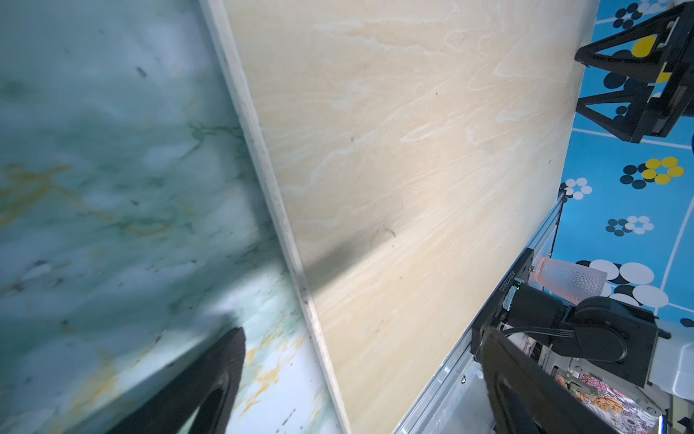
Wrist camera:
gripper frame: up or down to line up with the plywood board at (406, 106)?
Up.
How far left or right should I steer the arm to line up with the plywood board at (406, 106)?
Right 2.3 centimeters.
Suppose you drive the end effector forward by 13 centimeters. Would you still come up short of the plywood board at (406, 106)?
No.
